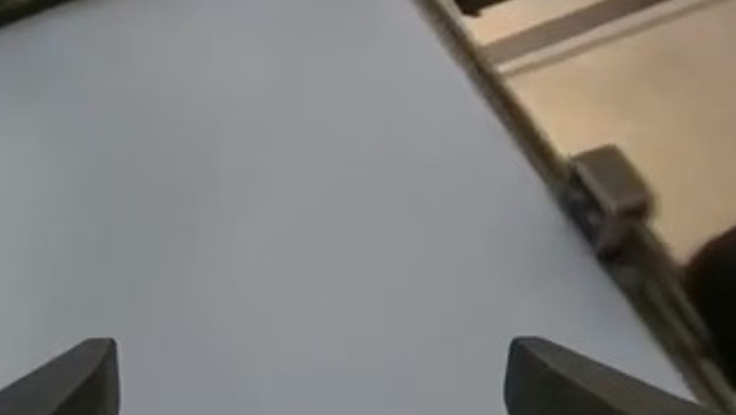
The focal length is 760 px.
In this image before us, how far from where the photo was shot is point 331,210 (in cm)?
51.2

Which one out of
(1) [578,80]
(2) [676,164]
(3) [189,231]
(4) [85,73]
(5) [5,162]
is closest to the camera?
(3) [189,231]

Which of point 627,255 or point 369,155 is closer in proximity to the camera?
point 627,255

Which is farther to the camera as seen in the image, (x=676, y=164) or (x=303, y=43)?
(x=676, y=164)

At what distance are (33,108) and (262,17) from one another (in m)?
0.211

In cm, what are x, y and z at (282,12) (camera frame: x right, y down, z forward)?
(-7.4, -16.5, 64.6)

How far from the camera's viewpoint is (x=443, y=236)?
0.490m

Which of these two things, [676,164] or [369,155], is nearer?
[369,155]

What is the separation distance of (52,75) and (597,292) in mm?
474

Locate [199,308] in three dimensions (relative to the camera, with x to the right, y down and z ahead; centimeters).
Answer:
(-10.9, 6.5, 47.4)

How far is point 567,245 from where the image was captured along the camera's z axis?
0.476 metres

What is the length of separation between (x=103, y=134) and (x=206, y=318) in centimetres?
20.4

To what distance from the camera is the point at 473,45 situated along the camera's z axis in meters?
0.592

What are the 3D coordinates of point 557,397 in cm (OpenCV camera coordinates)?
(2.3, 2.3, 9.6)

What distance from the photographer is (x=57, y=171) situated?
56.4 centimetres

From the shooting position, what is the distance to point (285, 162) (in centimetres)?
54.3

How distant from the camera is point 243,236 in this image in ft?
1.662

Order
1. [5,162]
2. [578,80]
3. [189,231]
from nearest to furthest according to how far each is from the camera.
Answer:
[189,231]
[5,162]
[578,80]

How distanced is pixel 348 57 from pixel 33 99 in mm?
272

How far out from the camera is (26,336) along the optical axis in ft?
1.549

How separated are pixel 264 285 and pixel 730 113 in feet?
4.759

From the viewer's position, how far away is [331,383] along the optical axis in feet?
1.426

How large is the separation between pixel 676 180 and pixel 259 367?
1316mm
